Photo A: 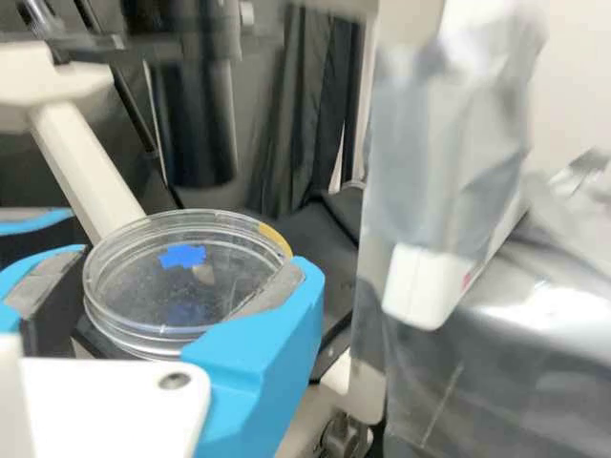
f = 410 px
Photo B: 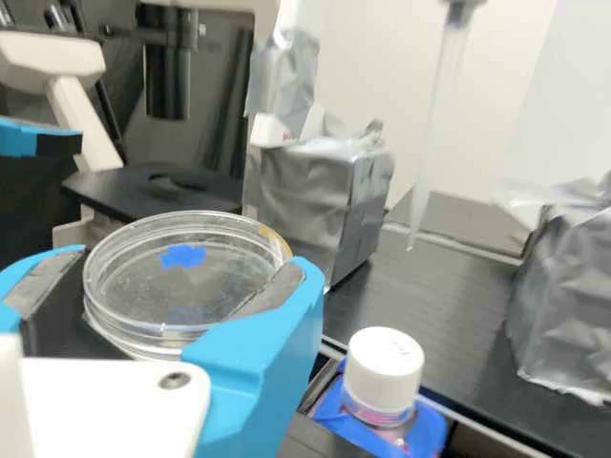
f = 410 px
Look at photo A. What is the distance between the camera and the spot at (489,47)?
The estimated depth of the spot at (489,47) from the camera is 11.4 centimeters.
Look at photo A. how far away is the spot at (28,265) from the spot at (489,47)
The straight-line distance between the spot at (489,47) and the spot at (28,265) is 13.4 centimeters.
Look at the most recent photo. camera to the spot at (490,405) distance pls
Measured from the camera, the spot at (490,405) is 26.2 centimeters away.
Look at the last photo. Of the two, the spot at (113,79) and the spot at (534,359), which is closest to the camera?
In the comparison between the spot at (113,79) and the spot at (534,359), the closer to the camera is the spot at (534,359).
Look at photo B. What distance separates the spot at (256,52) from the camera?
In camera coordinates, the spot at (256,52) has a depth of 33.7 centimeters.
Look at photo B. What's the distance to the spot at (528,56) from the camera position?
The spot at (528,56) is at a depth of 88.0 centimeters.
